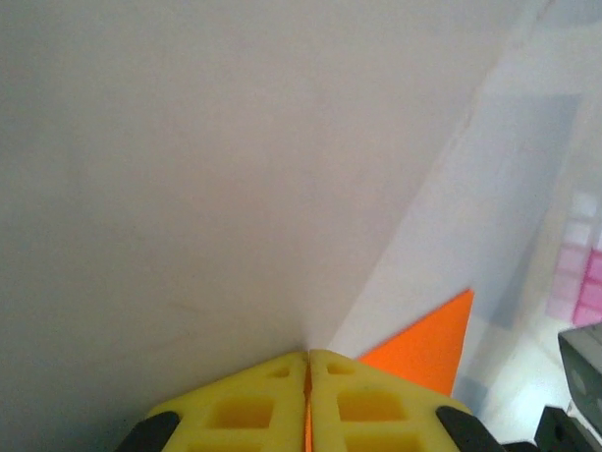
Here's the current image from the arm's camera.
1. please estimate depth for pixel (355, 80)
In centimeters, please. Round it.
about 8 cm
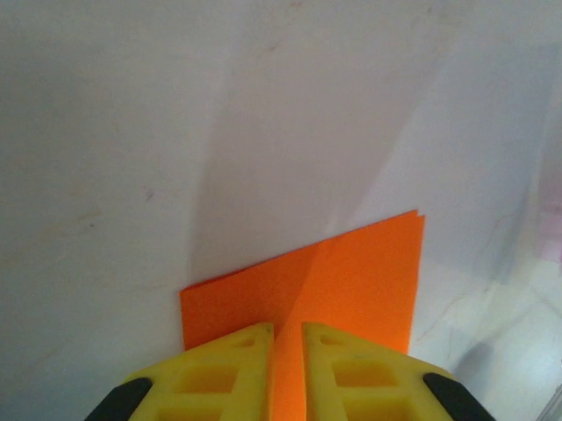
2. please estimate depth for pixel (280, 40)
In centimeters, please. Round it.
about 8 cm
